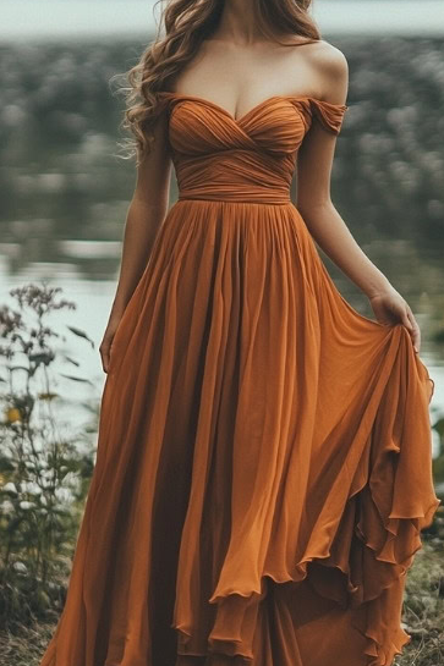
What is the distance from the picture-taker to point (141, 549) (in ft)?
18.7

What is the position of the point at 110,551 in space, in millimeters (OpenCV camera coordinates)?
(-241, 475, 5875)

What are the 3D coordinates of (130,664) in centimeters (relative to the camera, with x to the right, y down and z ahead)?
(-19, 69, 562)

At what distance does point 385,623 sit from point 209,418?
23.2 inches

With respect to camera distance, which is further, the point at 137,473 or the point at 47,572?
the point at 47,572

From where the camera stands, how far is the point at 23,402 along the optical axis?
772cm

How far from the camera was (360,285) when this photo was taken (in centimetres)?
603

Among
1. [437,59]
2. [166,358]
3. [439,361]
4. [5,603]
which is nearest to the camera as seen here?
[166,358]

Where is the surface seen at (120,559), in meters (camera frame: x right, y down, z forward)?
(-0.22, 0.49, 5.84)

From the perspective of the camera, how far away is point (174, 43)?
5.91 m

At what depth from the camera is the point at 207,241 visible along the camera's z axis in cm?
578

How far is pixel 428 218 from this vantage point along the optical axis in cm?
1999

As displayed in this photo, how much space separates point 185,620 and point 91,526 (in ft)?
1.50

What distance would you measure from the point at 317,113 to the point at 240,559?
3.35 feet

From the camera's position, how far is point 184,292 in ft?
19.1

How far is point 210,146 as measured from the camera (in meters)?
5.69

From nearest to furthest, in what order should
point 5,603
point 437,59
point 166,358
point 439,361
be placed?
1. point 166,358
2. point 5,603
3. point 439,361
4. point 437,59

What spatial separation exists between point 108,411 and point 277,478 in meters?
0.50

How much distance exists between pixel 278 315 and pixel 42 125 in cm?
2695

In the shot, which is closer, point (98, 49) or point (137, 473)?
point (137, 473)

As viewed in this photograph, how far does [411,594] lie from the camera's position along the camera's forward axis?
7635 mm

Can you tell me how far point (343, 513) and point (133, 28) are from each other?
5531 centimetres

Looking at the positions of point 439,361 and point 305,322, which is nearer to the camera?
point 305,322
